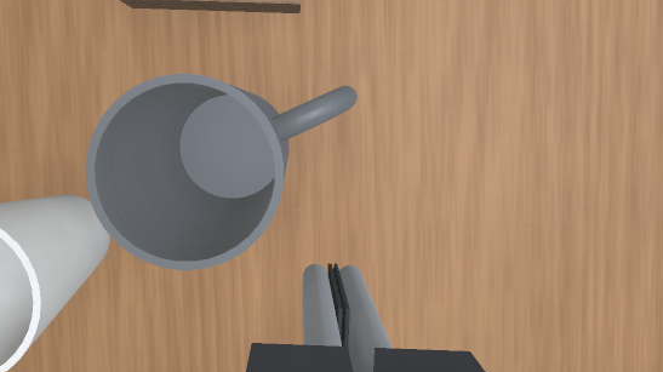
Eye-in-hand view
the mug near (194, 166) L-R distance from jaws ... 3 inches left
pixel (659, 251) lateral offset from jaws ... 8 inches right
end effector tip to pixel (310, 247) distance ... 4 inches
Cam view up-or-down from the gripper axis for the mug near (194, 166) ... Up
